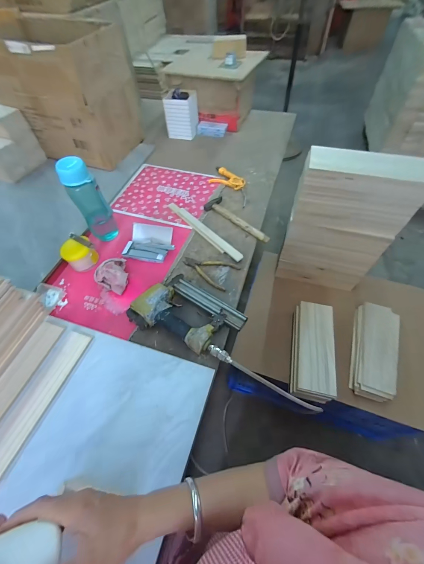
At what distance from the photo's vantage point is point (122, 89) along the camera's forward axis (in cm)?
89.2

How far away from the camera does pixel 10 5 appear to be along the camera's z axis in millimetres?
894

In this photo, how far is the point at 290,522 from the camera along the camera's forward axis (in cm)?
19.9

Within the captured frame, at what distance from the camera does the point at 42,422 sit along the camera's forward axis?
0.470 metres

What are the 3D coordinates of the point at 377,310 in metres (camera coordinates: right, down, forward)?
(0.535, 0.093, 0.802)

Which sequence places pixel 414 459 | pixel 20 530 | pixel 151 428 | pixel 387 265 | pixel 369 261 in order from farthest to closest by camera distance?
pixel 387 265, pixel 414 459, pixel 369 261, pixel 151 428, pixel 20 530

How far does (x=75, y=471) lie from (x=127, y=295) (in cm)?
36.5

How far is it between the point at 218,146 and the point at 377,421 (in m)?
1.225

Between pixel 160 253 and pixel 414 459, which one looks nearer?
pixel 160 253

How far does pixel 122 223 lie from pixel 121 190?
0.567ft

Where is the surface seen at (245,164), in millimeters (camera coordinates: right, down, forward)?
(131, -451, 953)

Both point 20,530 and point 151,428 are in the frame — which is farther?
point 151,428

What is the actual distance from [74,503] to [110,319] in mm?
376

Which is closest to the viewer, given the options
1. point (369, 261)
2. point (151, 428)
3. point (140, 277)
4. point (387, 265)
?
point (151, 428)

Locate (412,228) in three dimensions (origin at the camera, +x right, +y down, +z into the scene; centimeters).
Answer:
(126.1, -33.5, 156.2)

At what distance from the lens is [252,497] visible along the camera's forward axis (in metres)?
0.306

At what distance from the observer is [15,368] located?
0.521 metres

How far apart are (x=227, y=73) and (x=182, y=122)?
10.17 inches

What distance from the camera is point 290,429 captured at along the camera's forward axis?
1.019 m

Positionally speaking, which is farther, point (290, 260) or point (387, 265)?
point (387, 265)

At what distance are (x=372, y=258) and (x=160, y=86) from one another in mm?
1482

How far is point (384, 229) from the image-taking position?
67.5cm

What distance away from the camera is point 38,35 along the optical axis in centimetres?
86.8
